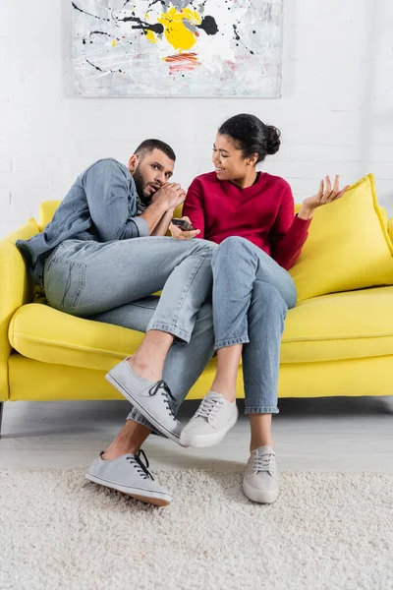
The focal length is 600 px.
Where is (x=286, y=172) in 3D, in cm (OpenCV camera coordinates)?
(46, -62, 305)

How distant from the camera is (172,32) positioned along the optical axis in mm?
2895

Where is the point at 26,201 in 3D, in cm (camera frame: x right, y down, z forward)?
(-87, -48, 306)

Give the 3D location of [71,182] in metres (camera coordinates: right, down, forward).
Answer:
(-0.63, -0.57, 3.04)

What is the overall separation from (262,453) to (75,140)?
2011 mm

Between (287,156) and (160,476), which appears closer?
(160,476)

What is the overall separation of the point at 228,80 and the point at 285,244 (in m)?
1.17

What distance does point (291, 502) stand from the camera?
149cm

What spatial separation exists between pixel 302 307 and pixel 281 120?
4.57 feet

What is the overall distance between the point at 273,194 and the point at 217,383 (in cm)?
92

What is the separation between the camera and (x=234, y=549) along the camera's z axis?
4.20 feet

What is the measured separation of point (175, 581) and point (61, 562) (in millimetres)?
240

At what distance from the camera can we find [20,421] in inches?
81.7

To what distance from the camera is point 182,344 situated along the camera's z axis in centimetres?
165

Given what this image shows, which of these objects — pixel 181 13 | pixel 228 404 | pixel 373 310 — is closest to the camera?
pixel 228 404

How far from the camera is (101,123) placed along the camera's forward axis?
2992 millimetres

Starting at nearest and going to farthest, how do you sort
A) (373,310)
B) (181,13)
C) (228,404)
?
1. (228,404)
2. (373,310)
3. (181,13)

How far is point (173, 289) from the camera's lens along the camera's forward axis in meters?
1.66

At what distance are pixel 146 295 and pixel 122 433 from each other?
487mm

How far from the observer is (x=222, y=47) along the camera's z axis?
291 centimetres

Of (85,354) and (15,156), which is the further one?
(15,156)

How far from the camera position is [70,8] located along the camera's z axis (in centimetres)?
292

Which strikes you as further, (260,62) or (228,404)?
(260,62)
